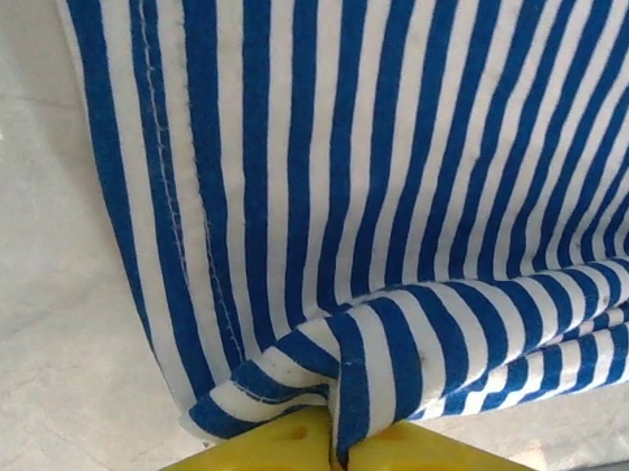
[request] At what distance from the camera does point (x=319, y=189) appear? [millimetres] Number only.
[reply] 105
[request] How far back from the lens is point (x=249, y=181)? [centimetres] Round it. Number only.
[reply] 10
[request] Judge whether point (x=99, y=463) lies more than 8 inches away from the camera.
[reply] No
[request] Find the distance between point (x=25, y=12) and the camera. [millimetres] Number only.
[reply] 75
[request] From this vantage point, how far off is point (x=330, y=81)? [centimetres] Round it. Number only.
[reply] 9
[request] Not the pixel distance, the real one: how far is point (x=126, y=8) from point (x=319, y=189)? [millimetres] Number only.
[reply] 47
